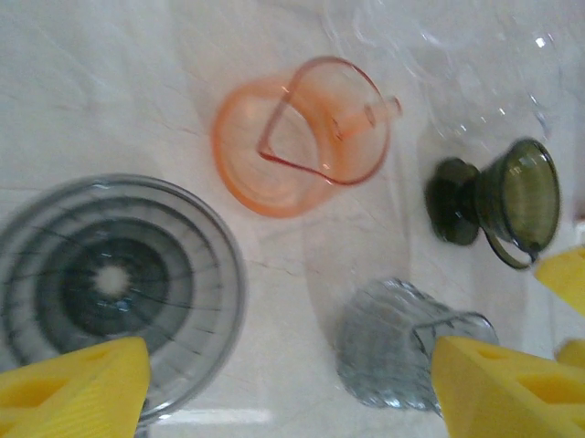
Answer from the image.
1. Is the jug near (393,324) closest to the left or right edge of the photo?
Right
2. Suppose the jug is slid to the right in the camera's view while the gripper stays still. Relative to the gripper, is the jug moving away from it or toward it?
Away from it
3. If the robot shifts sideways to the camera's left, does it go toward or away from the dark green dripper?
Away from
